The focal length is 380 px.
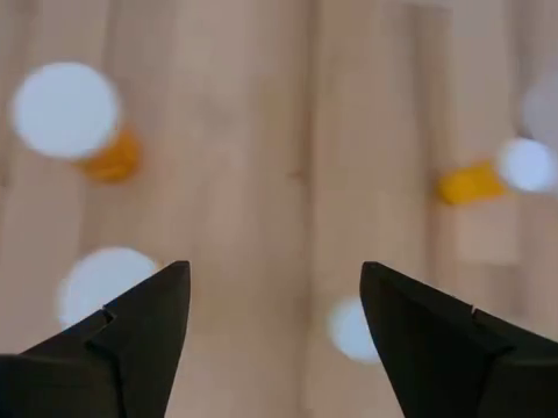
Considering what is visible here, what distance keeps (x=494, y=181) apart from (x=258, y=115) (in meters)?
0.137

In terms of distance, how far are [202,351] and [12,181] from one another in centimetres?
14.9

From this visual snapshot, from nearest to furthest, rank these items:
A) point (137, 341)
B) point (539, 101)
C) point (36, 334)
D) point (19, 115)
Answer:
point (137, 341), point (19, 115), point (36, 334), point (539, 101)

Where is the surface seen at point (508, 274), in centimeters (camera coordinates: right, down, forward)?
(14.1, 4.1, 24.3)

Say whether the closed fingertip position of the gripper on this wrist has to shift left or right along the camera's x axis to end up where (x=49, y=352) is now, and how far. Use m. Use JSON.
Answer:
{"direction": "left", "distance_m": 0.036}

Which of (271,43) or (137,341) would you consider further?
(271,43)

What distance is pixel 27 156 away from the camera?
21.0 centimetres

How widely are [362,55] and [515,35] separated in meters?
0.110

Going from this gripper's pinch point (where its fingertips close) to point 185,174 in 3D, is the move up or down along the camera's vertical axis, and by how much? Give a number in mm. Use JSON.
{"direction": "up", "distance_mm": 40}

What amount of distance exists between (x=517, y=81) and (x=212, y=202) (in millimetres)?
219

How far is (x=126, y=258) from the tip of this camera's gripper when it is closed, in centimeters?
7.0

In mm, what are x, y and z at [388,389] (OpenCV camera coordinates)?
(63, 104, 221)

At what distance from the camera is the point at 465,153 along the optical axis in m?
0.251

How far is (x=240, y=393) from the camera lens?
209 millimetres

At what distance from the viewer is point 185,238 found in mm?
217

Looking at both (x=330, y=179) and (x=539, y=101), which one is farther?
(x=539, y=101)

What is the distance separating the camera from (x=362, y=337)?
16.2 cm

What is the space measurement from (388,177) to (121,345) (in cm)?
20.9

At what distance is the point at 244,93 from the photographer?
0.772ft

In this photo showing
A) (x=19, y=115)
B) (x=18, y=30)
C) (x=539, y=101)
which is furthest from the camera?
(x=539, y=101)

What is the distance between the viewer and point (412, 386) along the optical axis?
83mm

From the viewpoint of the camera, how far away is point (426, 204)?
242mm

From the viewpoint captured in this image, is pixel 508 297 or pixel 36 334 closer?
pixel 36 334

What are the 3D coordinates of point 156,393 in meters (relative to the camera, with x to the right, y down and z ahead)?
(-0.025, 0.038, 0.075)

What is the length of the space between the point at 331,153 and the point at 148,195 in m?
0.115

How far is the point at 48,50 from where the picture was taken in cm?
22.1

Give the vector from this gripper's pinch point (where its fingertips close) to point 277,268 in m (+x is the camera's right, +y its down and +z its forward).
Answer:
(-0.002, 0.016, 0.113)
